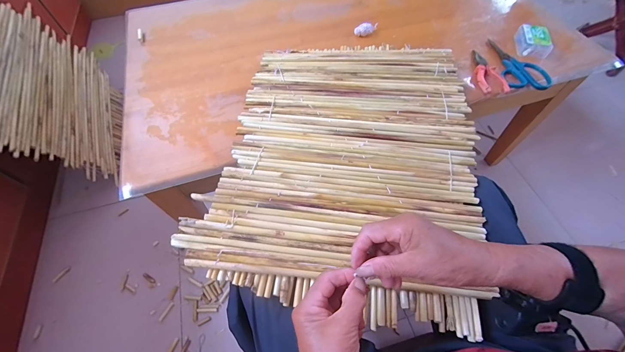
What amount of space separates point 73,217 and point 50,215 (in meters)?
0.07

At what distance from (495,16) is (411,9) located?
21.0cm

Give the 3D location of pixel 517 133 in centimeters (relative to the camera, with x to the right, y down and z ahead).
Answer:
(62.4, -13.0, 82.5)

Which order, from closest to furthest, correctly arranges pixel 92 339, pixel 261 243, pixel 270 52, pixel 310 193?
1. pixel 261 243
2. pixel 310 193
3. pixel 270 52
4. pixel 92 339

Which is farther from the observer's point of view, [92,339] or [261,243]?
[92,339]

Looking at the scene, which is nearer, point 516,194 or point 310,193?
point 310,193

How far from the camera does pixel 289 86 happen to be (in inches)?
21.35

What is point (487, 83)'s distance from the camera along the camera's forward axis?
0.55m

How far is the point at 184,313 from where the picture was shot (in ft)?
2.44

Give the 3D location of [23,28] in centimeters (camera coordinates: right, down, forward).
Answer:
(-82.7, -42.3, 77.5)

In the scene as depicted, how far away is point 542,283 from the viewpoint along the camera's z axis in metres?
0.24

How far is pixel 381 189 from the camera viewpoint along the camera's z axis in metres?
0.44

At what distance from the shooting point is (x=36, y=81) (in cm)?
76.1

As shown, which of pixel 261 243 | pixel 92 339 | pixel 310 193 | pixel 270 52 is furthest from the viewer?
pixel 92 339

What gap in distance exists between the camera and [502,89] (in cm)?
54.8

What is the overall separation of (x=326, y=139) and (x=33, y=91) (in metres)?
0.85

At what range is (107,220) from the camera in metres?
0.86

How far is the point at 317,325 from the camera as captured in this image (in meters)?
0.24

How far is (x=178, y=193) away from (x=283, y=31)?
45.9 cm

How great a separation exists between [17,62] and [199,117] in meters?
0.64

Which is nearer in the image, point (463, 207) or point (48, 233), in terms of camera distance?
point (463, 207)

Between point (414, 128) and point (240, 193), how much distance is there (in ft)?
1.08

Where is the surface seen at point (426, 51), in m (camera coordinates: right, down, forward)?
(0.248, -0.271, 0.591)
